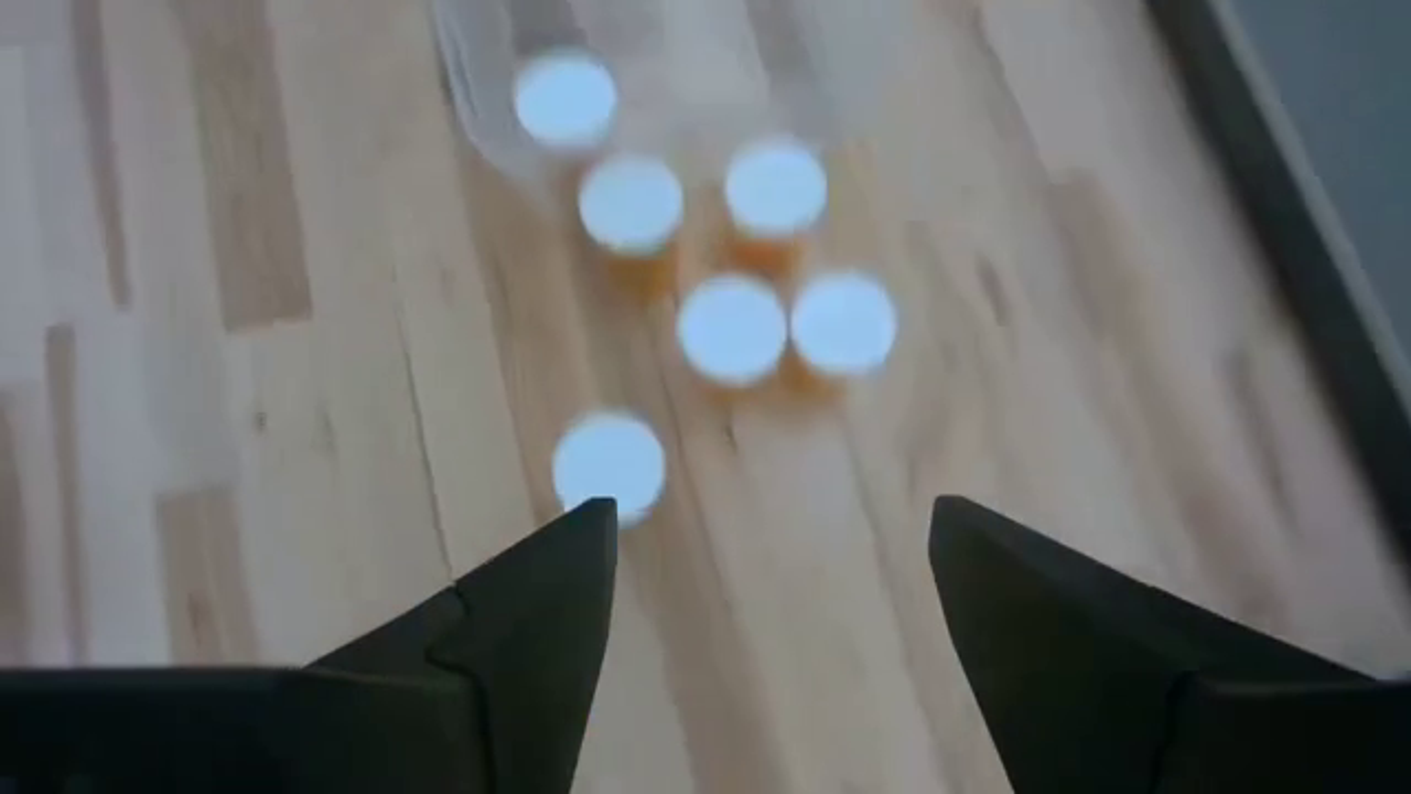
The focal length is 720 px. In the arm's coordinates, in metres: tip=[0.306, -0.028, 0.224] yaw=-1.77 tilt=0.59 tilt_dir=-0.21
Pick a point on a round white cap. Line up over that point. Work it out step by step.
Round white cap: pixel (845, 309)
Where the gripper would land: (725, 552)
Offset right in the image ≈ 0.050 m
Offset up in the image ≈ 0.098 m
Image right, in the arm's axes = (cos(yaw), sin(yaw)) = (cos(-1.77), sin(-1.77)) = (-0.198, -0.980)
Image up, in the arm's axes = (-sin(yaw), cos(yaw)) = (0.980, -0.198)
Move = offset right × image right + offset up × image up = 0.050 × (-0.198, -0.980) + 0.098 × (0.980, -0.198) = (0.086, -0.068) m
Goal = tip + move = (0.306, -0.028) + (0.086, -0.068) = (0.392, -0.096) m
Distance to move = √(0.086² + (-0.068)²) = 0.110 m
Lined up before moving (within 0.02 m)? 0.110 ≥ 0.02, so no
